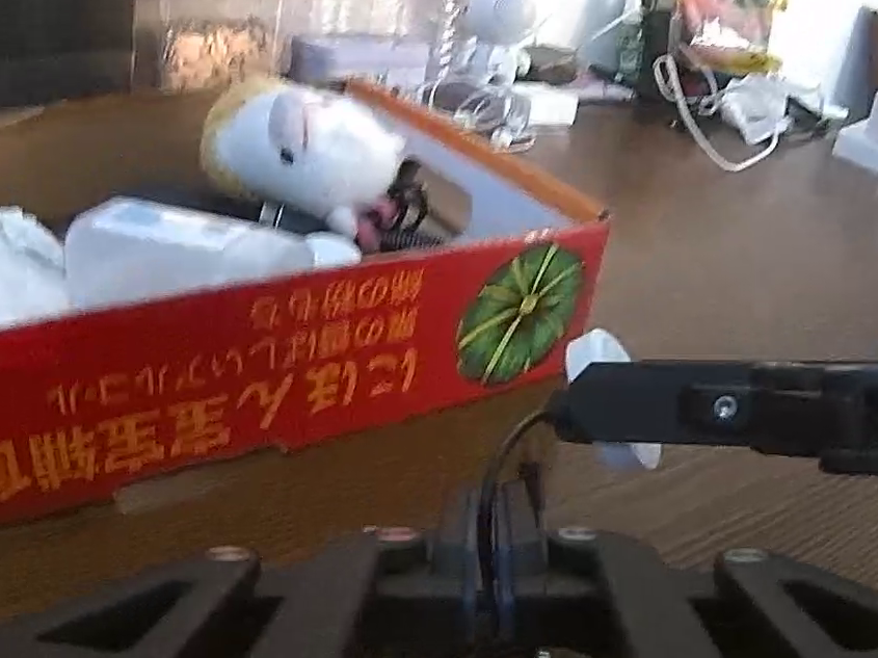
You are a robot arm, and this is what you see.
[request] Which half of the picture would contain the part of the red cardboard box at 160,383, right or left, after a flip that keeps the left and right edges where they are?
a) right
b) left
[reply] b)
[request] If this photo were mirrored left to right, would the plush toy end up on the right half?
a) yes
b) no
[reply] a)
